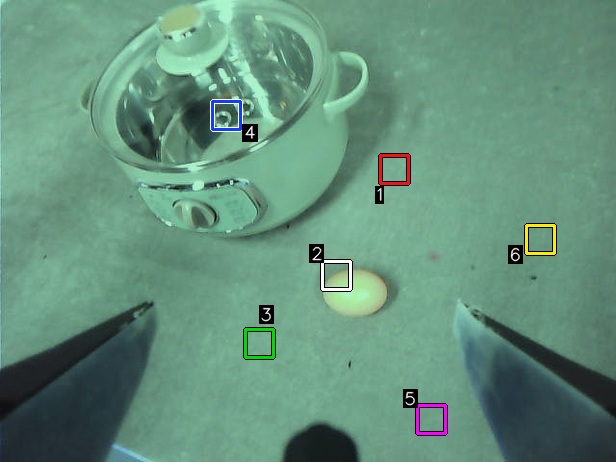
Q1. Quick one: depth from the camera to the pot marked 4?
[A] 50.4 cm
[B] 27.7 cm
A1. [A]

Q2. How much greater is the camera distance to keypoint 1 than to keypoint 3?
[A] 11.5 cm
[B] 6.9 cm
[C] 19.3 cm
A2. [B]

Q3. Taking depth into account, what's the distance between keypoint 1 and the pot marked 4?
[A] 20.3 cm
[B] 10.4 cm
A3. [A]

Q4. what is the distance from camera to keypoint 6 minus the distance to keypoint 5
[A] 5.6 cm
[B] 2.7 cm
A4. [A]

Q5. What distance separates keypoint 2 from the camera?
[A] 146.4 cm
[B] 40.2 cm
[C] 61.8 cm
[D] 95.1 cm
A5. [B]

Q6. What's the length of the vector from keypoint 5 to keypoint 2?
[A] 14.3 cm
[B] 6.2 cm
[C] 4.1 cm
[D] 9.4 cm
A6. [A]

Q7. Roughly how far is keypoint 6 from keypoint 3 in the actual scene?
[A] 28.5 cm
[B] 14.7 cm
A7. [A]

